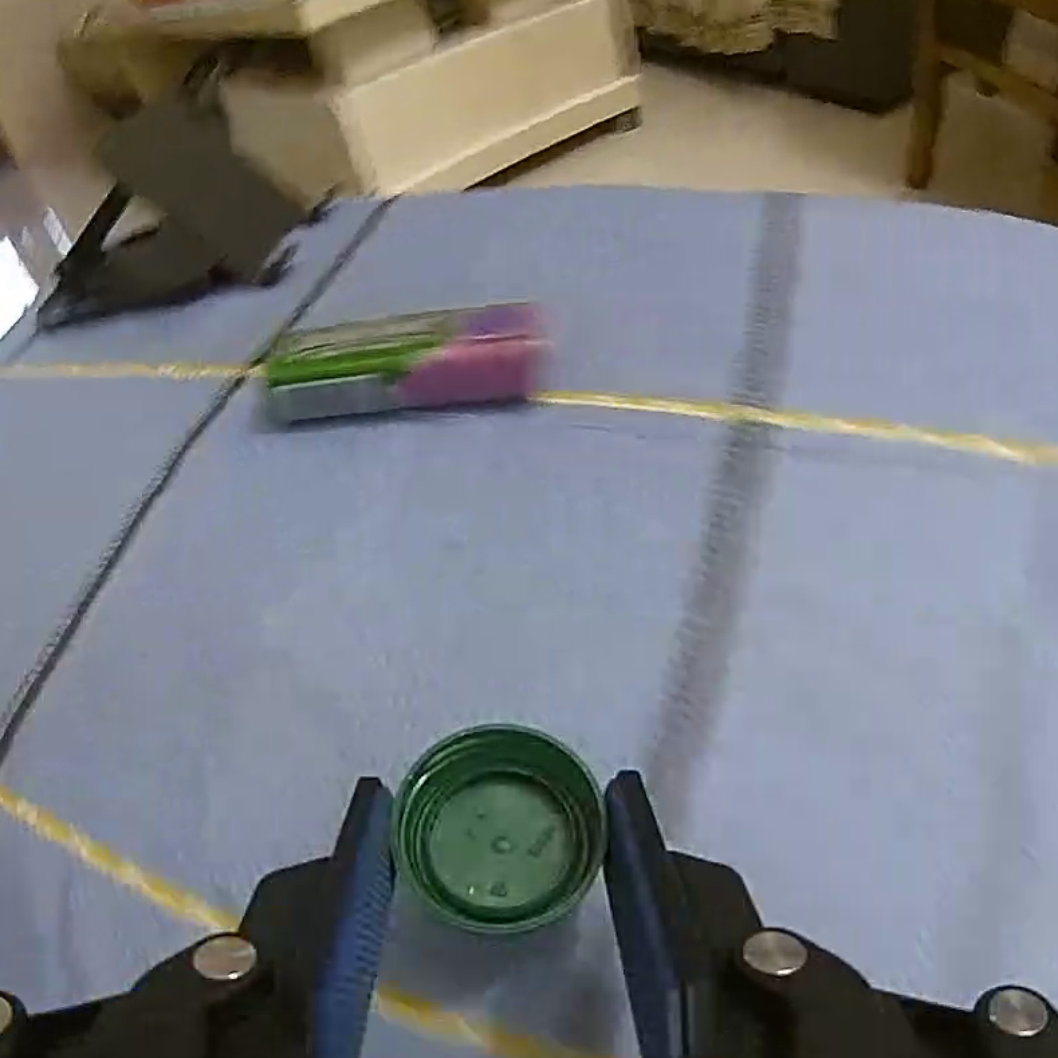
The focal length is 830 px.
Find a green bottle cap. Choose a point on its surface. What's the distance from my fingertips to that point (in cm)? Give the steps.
Where the fingertips would meet: pixel (501, 816), depth ≈ 12.9 cm
Green bottle cap: pixel (500, 846), depth ≈ 12.0 cm
Forward = object depth − fingertip depth = 12.0 − 12.9 = -0.9 cm
Right of the fingertips ≈ 0.0 cm
Down from the fingertips ≈ 0.2 cm
Straight-line distance = √(forward² + right² + down²) = √((-0.9)² + 0.0² + 0.2²) = 0.9 cm
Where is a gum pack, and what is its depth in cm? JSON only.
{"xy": [406, 364], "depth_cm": 21.3}
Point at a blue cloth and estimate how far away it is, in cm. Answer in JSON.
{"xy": [889, 638], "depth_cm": 15.2}
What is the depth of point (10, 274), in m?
1.72
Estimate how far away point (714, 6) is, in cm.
123.8
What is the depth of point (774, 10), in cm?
116.7
